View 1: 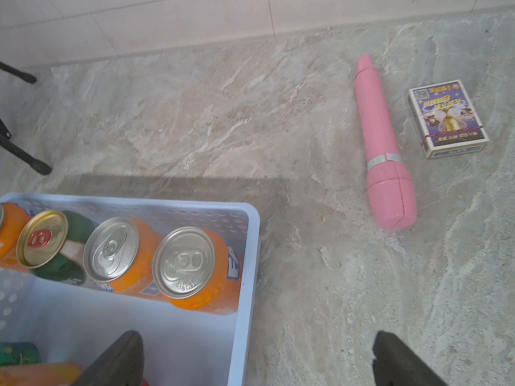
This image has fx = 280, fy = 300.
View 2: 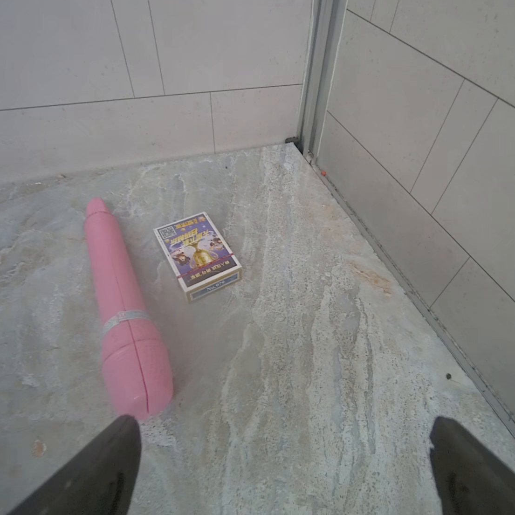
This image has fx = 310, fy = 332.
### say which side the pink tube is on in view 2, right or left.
left

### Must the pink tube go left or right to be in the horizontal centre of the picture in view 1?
left

